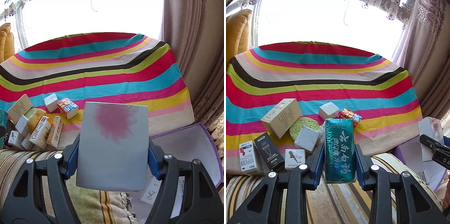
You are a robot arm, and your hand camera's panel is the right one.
Tell me the distance from the camera to the red printed carton @ <351, 115>. (in metres)
Answer: The estimated depth of the red printed carton @ <351, 115> from the camera is 0.294 metres.
Distance of the beige carton @ <281, 116> from the lens, in metres?
Answer: Seen from the camera, the beige carton @ <281, 116> lies at a depth of 0.214 metres.
Depth-wise, which is further back, pixel <304, 100> or pixel <348, 32>?
Answer: For pixel <304, 100> versus pixel <348, 32>, the deeper object is pixel <348, 32>.
